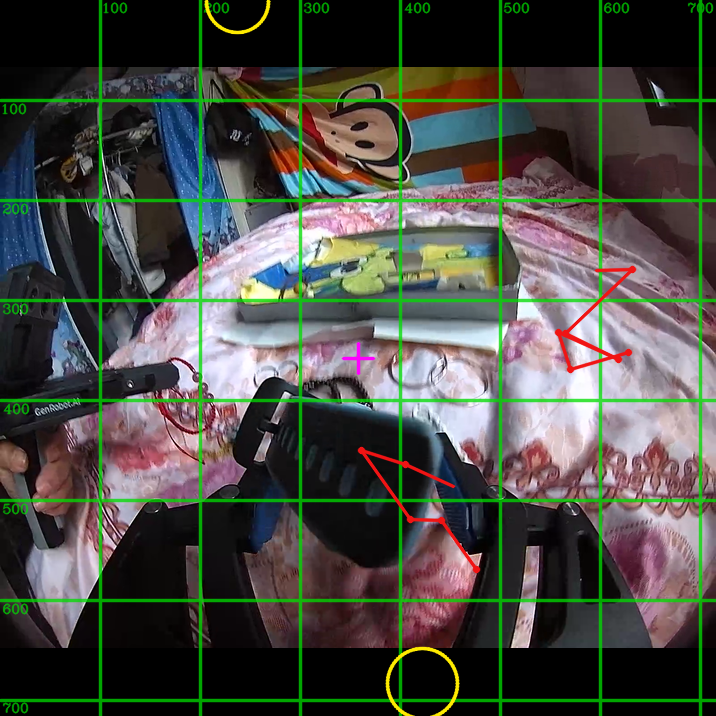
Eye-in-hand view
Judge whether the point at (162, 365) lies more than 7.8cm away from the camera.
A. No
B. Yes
B
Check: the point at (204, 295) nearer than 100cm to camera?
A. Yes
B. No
A
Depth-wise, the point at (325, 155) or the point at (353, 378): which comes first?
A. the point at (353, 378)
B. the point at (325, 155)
A
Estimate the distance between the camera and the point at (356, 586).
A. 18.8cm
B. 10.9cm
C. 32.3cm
B
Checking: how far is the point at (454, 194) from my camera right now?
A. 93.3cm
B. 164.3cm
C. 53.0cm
A
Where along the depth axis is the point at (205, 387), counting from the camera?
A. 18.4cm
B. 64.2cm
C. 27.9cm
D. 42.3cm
C
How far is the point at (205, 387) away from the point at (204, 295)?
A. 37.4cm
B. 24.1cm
B
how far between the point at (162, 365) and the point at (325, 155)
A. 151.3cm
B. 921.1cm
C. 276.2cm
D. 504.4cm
A
